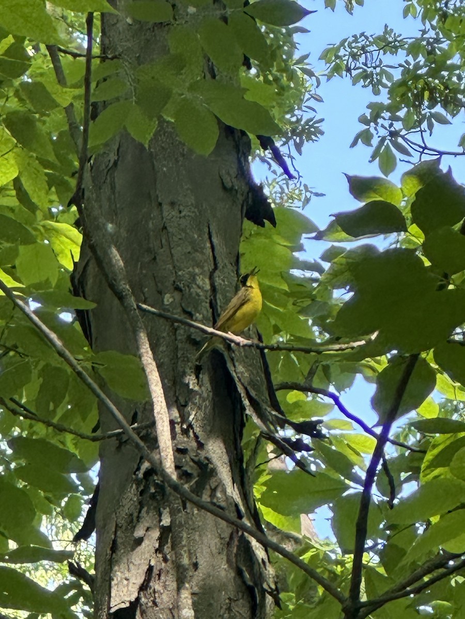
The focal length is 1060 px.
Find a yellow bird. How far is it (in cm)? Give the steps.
Pixel: (239, 309)
Opposite edges: (196, 358), (258, 269)
Span in the image = √((258 - 196)² + (358 - 269)²) = 108 px
Actual span ≈ 13.6 cm
Depth = focal length × actual span / span in the image = 1060 × 13.6 / 108 = 133.5 cm
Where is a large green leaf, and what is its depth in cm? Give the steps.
Pixel: (236, 108)
Opposite edges: (196, 83), (277, 133)
Span in the image = √((277 - 196)² + (133 - 83)²) = 95 px
Actual span ≈ 9.6 cm
Depth = focal length × actual span / span in the image = 1060 × 9.6 / 95 = 107.1 cm
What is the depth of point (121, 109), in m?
1.110
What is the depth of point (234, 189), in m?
1.418
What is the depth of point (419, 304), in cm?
83.0
